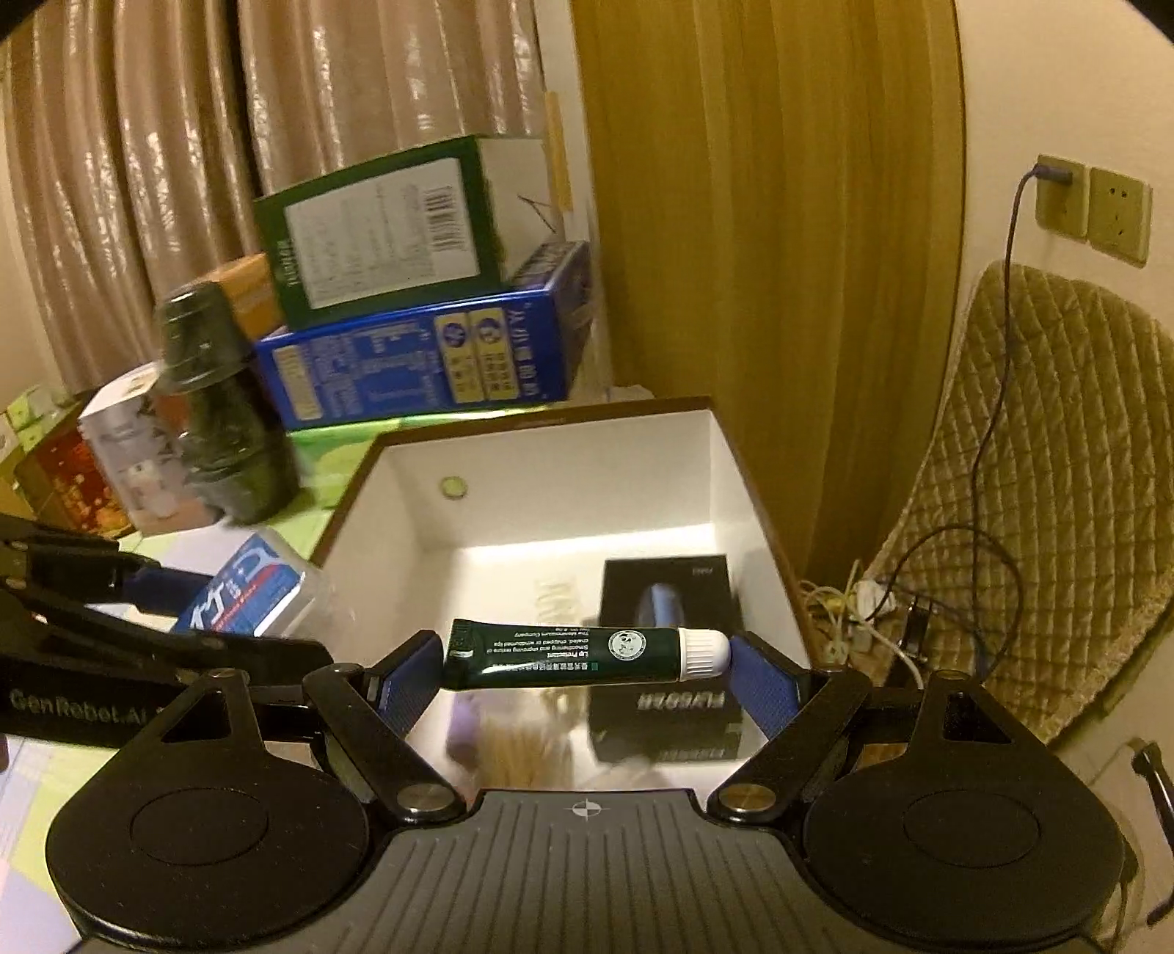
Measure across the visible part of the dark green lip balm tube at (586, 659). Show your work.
Physical size ≈ 1.5 cm
Edges: (586, 686), (588, 627)
Size in pixels = √((588 - 586)² + (686 - 627)²) = 59 px
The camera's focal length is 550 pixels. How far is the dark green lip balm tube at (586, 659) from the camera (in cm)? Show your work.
Distance from the camera = focal length · physical size / size in pixels = 550 · 1.5 / 59 = 14.0 cm
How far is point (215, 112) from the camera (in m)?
0.879
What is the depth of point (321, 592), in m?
0.161
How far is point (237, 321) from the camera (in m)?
0.407
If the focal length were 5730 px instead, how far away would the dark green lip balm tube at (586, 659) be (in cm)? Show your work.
Distance from the camera = focal length · physical size / size in pixels = 5730 · 1.5 / 59 = 145.7 cm
